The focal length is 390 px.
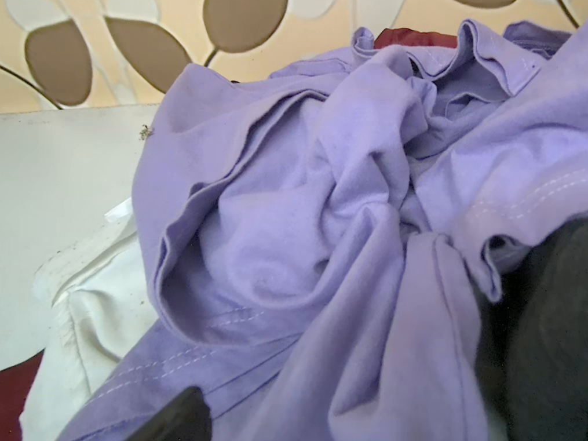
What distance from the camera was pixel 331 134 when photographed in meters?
0.162

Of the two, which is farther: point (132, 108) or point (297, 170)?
point (132, 108)

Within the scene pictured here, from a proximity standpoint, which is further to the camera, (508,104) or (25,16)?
(25,16)

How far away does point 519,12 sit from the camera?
1.224 feet

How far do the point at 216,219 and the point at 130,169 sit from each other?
0.789 feet

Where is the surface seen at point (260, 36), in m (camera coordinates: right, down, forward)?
(-0.034, -0.195, 0.450)

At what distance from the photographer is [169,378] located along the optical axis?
0.174m

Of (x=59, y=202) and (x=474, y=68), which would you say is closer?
(x=474, y=68)

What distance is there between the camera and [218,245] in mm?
186

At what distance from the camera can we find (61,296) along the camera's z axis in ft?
0.857

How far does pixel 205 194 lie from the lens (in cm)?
18.8

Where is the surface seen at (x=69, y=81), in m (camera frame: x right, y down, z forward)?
(-0.248, -0.154, 0.526)

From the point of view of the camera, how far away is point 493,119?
0.139m

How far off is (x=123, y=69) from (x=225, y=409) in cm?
44.6

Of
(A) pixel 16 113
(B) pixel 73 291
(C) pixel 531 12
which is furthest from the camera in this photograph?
(A) pixel 16 113

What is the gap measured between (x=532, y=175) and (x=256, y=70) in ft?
1.339

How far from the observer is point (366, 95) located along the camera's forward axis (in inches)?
6.32

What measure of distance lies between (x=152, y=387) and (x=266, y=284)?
54mm

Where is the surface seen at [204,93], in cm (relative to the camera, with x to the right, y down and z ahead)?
(-6.2, -9.0, 31.2)

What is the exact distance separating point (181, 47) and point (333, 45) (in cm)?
17.1

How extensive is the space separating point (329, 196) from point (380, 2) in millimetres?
328

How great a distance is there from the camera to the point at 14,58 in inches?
20.41

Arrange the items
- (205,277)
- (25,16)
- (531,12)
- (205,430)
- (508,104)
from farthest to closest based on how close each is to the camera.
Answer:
(25,16), (531,12), (205,277), (508,104), (205,430)
